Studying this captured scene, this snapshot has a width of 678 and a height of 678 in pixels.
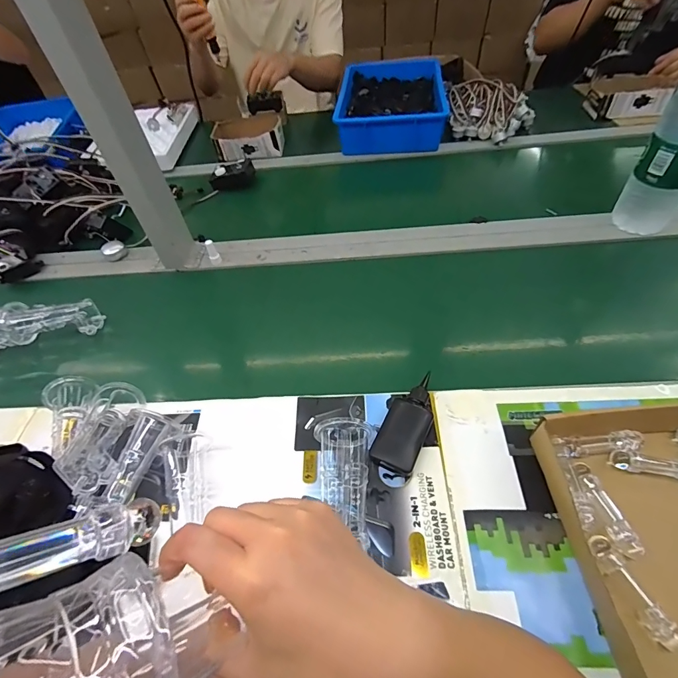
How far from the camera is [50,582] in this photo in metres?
0.161

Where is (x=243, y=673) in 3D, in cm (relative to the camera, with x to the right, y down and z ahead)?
(-4.8, 16.7, 19.2)

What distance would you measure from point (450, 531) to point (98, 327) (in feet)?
2.103

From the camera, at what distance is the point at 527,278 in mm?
757

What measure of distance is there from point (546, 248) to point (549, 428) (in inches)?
16.26

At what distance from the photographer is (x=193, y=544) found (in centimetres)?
19.2

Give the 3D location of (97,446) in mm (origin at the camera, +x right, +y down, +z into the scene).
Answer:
(-290, 129, 462)

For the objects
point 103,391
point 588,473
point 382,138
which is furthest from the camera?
point 382,138

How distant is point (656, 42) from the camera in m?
1.253

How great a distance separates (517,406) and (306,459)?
0.938 feet

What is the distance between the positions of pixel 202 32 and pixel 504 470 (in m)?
1.175

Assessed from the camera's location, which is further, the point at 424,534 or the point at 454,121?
the point at 454,121

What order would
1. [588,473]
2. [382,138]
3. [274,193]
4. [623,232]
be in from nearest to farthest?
[588,473] < [623,232] < [382,138] < [274,193]

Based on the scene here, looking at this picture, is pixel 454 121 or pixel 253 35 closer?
pixel 454 121

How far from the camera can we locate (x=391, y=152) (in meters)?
0.973

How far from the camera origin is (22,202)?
0.794 m

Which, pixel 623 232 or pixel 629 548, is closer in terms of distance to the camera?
pixel 629 548

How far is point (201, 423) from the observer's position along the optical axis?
533 mm

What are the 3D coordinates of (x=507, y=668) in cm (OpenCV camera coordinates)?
(10.8, 21.2, 24.8)

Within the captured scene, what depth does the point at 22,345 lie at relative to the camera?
670 millimetres

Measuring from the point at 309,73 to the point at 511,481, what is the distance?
113.3cm

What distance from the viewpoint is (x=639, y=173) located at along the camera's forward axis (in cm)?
65.9

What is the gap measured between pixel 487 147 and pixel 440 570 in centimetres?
95.7
